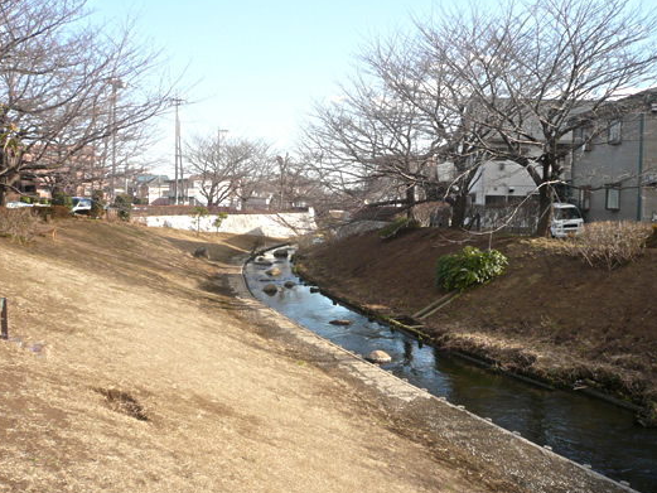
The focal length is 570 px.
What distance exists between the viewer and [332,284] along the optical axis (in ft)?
78.1

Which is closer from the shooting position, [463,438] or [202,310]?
[463,438]

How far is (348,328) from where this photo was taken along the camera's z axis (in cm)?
1623

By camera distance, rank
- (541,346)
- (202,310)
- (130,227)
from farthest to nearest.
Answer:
(130,227), (202,310), (541,346)

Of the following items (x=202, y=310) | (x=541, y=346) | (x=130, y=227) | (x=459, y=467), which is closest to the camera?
(x=459, y=467)

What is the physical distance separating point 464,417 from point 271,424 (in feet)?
11.6

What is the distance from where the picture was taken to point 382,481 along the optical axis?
6024mm

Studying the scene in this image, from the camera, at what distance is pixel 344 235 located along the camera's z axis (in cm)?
3093

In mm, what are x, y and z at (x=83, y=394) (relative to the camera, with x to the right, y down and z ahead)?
(-2636, 1590, 6115)

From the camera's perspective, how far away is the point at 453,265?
17.2m

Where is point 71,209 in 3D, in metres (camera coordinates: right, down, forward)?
(-12.61, -1.79, 27.85)

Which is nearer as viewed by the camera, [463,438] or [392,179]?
[463,438]

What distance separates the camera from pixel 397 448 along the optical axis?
7342 millimetres

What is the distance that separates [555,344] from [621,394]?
2255 millimetres

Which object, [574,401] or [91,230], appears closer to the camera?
[574,401]

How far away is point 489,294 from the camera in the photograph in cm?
1552

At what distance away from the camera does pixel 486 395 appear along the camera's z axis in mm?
10576

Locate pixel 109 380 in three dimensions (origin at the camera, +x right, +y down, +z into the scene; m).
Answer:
(-2.68, 1.63, 6.94)

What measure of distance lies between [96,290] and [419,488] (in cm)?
941

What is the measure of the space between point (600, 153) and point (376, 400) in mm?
20629

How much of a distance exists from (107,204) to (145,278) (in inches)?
350

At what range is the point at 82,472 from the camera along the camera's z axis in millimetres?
4362

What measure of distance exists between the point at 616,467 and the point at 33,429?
23.8ft
